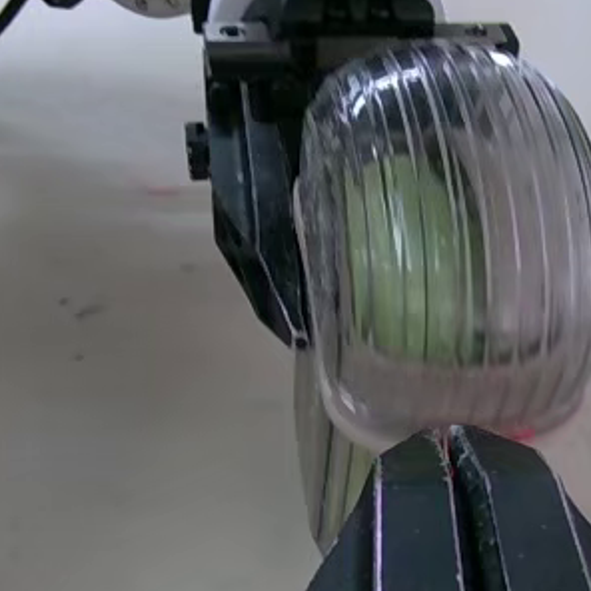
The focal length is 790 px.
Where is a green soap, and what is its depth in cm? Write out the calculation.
Pixel: (418, 260)
Endpoints: (411, 155), (423, 361)
Apparent size = √((423 − 411)² + (361 − 155)²) = 206 px
Physical size ≈ 3.2 cm
Depth = focal length × physical size / apparent size = 790 × 3.2 / 206 = 12.3 cm
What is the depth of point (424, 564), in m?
0.067
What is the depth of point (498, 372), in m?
0.124
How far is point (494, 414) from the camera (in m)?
0.121
